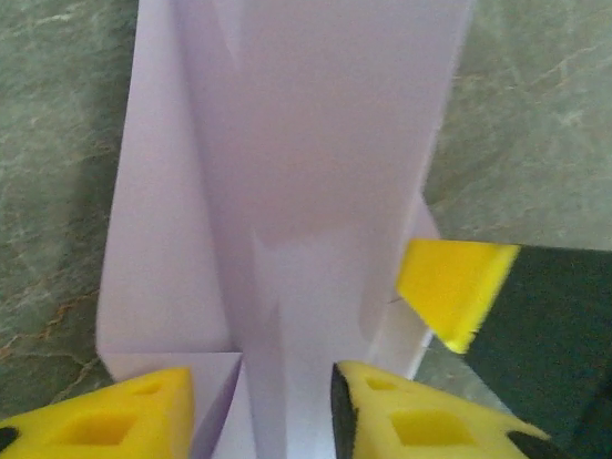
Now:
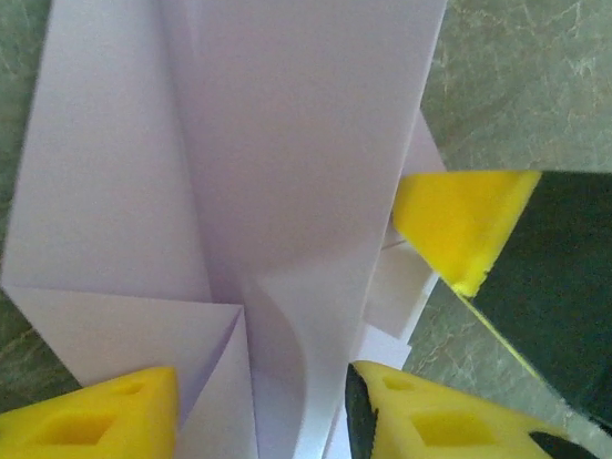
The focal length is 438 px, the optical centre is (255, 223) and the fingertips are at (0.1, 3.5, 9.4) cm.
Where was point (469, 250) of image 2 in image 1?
[459, 311]
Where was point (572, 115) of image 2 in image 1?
[562, 164]
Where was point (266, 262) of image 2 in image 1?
[280, 316]
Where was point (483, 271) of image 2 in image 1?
[472, 331]
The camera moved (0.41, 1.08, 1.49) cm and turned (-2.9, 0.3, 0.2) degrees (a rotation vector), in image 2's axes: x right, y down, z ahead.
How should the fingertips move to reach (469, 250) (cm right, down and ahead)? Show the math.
In image 1: (459, 311)
Lens distortion: small
Corrected for the turn = (459, 311) rotated by (2.9, -0.3, -0.2) degrees = (455, 287)
Disparity in y = 287 − 250 = 37 px
Pixels from centre = 287 − 223 = 64 px
Depth = (focal length × move down − pixels from centre × move ahead) ÷ disparity = (438 × 1.08 − 64 × 1.49) ÷ 37 = (473.04 − 95.36) ÷ 37 = 377.68 ÷ 37 = 10.2 cm
Right of the camera = (x − centre x) × depth ÷ focal length = (469 − 255) × 10.2 ÷ 438 = 5.0 cm
Down from the camera = (y − centre y) × depth ÷ focal length = (250 − 223) × 10.2 ÷ 438 = 0.6 cm
From the fingertips = (right, down, depth) − fingertips = (5.0, 0.6, 10.2) − (0.1, 3.5, 9.4) = (4.9, -2.9, 0.8) cm
Would closing now pinch that exact spot? no
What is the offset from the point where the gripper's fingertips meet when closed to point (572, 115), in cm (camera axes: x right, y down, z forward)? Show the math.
In image 1: (562, 164)
Lens distortion: small
Corrected for the turn = (562, 164) rotated by (2.9, -0.3, -0.2) degrees = (561, 140)
Disparity in y = 140 − 115 = 25 px
Pixels from centre = 140 − 223 = -83 px
Depth = (focal length × move down − pixels from centre × move ahead) ÷ disparity = (438 × 1.08 − (-83) × 1.49) ÷ 25 = (473.04 − (-123.67)) ÷ 25 = 596.71 ÷ 25 = 23.9 cm
Right of the camera ≈ 17.6 cm
Down from the camera ≈ -6.0 cm
From the fingertips = (right, down, depth) − fingertips = (17.6, -6.0, 23.9) − (0.1, 3.5, 9.4) = (17.5, -9.5, 14.5) cm
Would closing now pinch that exact spot? no
